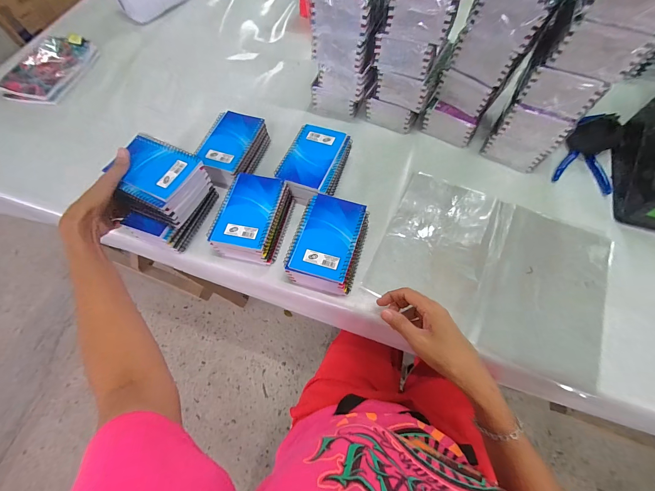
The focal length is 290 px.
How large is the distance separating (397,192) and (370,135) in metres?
0.15

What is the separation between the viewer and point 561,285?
1.393 ft

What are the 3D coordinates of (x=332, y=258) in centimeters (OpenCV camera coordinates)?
(0.7, 1.8, 40.9)

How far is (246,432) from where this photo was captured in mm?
1016

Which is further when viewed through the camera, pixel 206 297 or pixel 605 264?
pixel 206 297

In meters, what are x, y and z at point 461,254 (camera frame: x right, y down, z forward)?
(0.212, 0.015, 0.456)

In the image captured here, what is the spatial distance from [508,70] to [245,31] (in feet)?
2.10

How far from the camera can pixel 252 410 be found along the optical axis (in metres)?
1.05

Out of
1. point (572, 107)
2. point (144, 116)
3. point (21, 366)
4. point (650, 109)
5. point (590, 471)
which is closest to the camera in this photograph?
point (572, 107)

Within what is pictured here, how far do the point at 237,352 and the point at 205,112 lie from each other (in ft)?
2.93

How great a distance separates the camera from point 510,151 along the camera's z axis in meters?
0.50

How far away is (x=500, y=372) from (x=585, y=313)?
0.15 metres

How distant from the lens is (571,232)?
17.81 inches

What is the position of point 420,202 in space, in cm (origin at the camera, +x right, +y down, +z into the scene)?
(16.1, -7.5, 49.7)

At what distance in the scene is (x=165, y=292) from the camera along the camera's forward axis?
122.1cm

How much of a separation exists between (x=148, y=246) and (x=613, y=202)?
2.593ft

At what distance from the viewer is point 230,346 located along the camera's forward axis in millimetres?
1159

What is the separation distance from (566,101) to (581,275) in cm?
25.1

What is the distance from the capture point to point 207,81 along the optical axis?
67.7cm

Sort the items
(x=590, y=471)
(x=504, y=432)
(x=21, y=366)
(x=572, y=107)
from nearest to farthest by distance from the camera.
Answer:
(x=504, y=432), (x=572, y=107), (x=590, y=471), (x=21, y=366)

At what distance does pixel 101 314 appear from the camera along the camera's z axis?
0.32 meters

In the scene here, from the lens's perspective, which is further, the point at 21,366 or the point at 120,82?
the point at 21,366

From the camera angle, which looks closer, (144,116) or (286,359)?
(144,116)
